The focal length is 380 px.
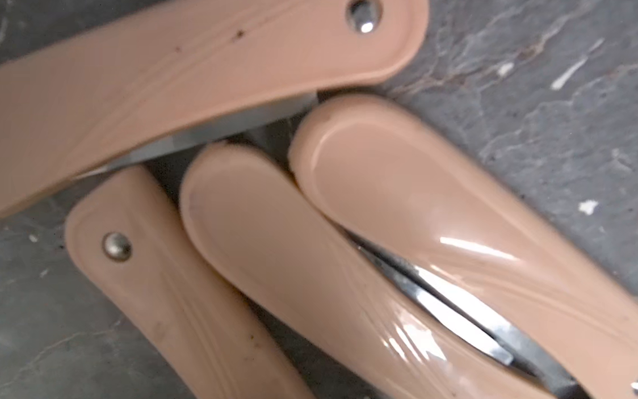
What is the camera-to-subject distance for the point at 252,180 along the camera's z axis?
0.070 m

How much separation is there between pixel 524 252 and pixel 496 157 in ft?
0.060

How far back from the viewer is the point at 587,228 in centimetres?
8.3

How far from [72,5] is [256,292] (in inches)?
2.36

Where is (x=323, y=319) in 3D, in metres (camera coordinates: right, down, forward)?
(0.001, 0.023, 0.075)

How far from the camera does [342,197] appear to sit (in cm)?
7.1

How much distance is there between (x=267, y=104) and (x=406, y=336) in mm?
51

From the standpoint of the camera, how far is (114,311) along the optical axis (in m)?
0.083

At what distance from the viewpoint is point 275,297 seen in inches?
2.91

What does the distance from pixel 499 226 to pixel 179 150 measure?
0.204ft

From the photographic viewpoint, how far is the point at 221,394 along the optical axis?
7.7cm

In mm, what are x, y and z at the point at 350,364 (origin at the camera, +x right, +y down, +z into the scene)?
(6, 32, 78)

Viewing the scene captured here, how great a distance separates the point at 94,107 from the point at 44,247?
0.035 metres

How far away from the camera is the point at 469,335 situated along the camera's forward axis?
86mm

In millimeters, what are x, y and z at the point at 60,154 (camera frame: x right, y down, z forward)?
(-46, -7, 67)

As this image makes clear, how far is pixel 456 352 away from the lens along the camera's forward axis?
78 millimetres

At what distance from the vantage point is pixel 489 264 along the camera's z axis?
7.6 cm
